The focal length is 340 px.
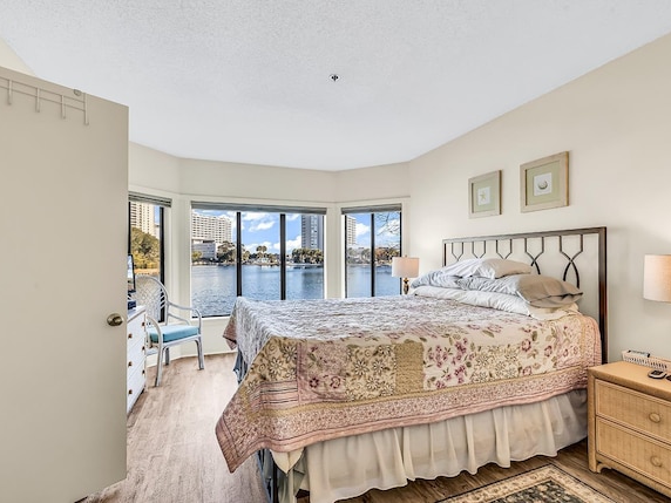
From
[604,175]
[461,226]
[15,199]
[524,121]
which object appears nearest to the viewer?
[15,199]

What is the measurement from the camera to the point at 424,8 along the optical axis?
1.81m

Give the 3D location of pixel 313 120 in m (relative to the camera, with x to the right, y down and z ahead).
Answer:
(-0.21, -1.28, 3.31)

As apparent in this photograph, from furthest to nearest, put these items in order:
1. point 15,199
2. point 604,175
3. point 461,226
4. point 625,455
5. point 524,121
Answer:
point 461,226 > point 524,121 > point 604,175 > point 625,455 > point 15,199

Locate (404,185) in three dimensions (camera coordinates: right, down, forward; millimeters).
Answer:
(970, -928, 4801)

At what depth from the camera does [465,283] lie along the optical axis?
3.03 metres

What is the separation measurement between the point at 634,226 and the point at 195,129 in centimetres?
384

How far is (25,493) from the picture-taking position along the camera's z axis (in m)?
1.57

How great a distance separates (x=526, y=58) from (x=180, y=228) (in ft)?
13.7

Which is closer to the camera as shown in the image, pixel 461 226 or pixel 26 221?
pixel 26 221

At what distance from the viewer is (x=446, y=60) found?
2.29 metres

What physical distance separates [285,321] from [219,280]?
10.3 feet

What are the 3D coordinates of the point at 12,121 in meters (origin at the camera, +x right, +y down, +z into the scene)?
(-1.46, -0.59, 1.53)

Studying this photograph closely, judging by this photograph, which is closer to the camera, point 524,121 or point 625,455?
point 625,455

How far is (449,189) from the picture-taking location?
13.1 feet

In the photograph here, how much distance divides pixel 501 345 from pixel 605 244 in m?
1.18

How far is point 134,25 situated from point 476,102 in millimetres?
2582

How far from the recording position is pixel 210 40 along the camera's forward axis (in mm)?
2061

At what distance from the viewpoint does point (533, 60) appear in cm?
232

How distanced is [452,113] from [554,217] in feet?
4.25

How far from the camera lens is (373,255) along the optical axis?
16.9ft

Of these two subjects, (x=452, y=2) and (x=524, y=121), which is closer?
(x=452, y=2)

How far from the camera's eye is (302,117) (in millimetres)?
3256
